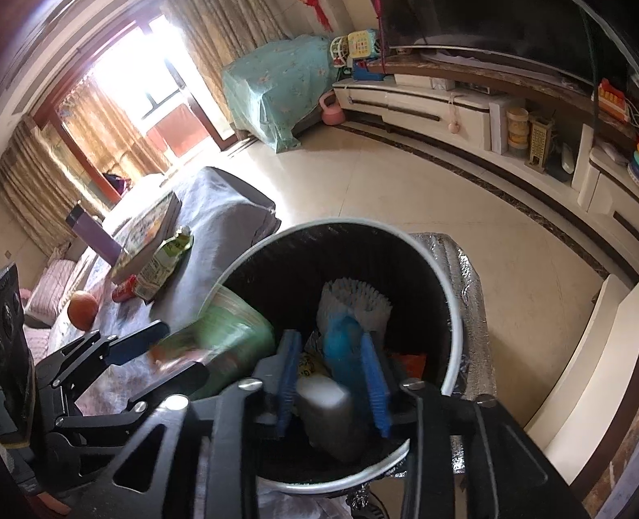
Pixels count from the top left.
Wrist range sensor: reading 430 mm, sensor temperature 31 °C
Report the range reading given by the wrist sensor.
430 mm
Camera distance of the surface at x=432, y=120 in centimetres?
92 centimeters
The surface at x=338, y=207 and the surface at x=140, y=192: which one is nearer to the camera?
the surface at x=338, y=207
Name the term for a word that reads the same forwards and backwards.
A palindrome
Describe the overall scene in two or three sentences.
A black gripper reaches over a round bin with a pale rim and a dark lining, which holds several discarded-looking items. To the left, packets, a box and a round reddish fruit rest on a grey cloth-covered surface near a bright curtained window. Across the shiny tiled floor is a long curved cabinet with a large dark screen above it.
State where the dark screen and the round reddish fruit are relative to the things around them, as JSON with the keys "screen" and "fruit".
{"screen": "above the long curved cabinet", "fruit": "on the grey cloth-covered surface to the left of the bin"}
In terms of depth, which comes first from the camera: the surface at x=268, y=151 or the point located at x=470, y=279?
the point located at x=470, y=279
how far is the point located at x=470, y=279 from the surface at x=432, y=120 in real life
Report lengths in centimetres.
84 centimeters
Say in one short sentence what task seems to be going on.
The gripper seems to be putting an item into the bin or taking one out.
